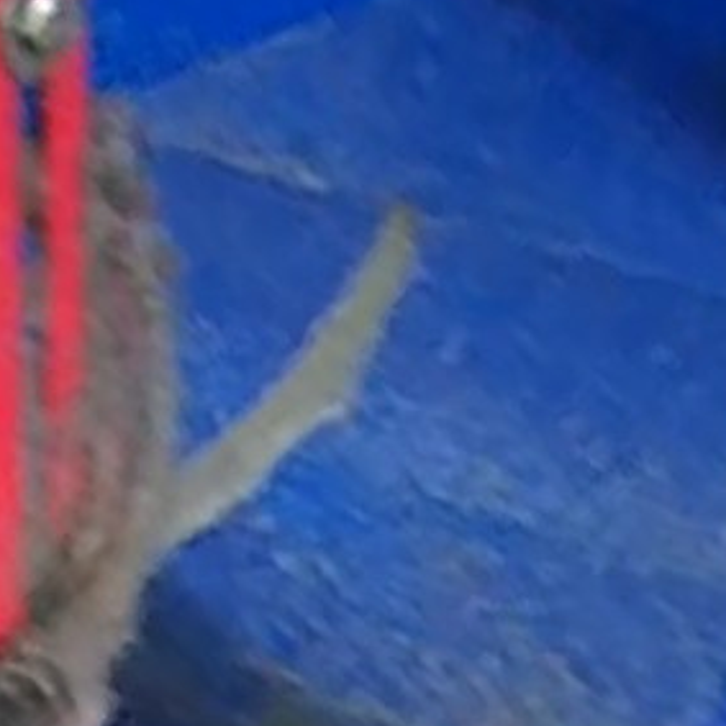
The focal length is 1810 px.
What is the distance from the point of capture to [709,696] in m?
0.564

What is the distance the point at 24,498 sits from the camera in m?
0.276

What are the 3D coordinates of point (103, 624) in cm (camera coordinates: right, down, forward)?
(-4.1, 4.2, 28.6)

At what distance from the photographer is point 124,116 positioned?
0.920 ft

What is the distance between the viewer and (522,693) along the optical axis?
61.3 cm

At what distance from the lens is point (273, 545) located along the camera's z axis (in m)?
0.636

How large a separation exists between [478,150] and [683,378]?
13.9 centimetres

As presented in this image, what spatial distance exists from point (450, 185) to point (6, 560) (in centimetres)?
18.9

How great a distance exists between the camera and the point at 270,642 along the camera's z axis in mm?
659

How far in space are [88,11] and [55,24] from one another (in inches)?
0.44

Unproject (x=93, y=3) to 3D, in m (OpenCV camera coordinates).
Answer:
(-0.038, -0.051, 0.257)

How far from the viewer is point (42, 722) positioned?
27.1cm

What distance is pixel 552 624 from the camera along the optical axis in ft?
1.951

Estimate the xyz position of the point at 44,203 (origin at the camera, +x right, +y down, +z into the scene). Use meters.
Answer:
(-0.046, -0.023, 0.260)

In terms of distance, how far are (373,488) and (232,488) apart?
0.241 m

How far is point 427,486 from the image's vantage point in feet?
1.957
